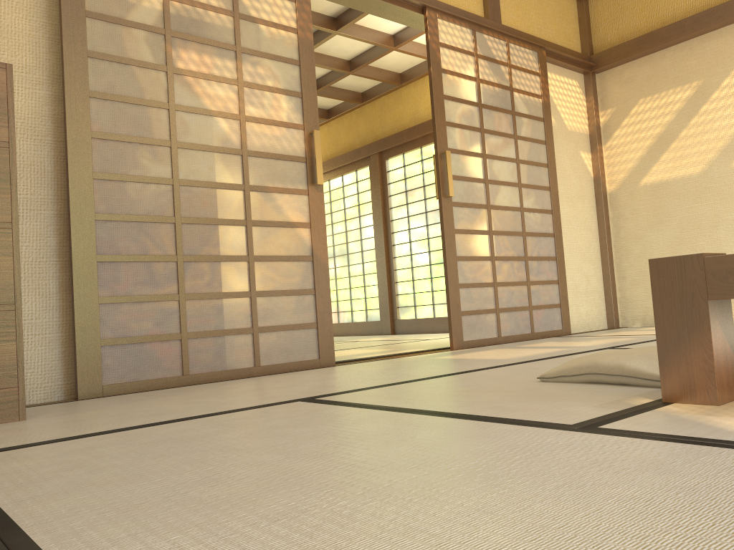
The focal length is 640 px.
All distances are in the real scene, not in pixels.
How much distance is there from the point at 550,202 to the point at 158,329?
3.20m

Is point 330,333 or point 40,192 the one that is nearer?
point 40,192

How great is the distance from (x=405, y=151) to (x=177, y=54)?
4601mm

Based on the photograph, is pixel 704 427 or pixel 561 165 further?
pixel 561 165

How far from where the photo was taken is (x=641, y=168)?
5.28 metres

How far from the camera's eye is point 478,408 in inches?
64.9

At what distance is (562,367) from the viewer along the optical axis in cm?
206

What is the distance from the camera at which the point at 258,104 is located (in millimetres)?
3311

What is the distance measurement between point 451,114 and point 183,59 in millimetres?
1878

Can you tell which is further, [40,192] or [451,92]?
[451,92]

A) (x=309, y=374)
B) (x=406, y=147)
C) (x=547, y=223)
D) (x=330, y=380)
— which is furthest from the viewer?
(x=406, y=147)

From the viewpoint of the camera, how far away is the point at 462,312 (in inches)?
163

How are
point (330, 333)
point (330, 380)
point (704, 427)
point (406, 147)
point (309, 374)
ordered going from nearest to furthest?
point (704, 427), point (330, 380), point (309, 374), point (330, 333), point (406, 147)

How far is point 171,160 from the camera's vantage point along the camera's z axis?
2976mm

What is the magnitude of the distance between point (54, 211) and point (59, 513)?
2.09 metres

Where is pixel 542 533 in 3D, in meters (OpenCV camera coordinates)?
(0.20, 0.30, 0.73)

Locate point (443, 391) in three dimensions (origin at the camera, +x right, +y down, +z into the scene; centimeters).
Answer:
(25, 37, 204)

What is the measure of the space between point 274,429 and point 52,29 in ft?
7.33

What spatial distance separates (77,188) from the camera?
2.69 metres

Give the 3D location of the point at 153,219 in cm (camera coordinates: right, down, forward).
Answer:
(-97, -25, 289)

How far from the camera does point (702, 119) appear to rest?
4.90 meters

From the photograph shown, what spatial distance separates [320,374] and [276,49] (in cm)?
175

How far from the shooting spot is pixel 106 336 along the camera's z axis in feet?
8.92
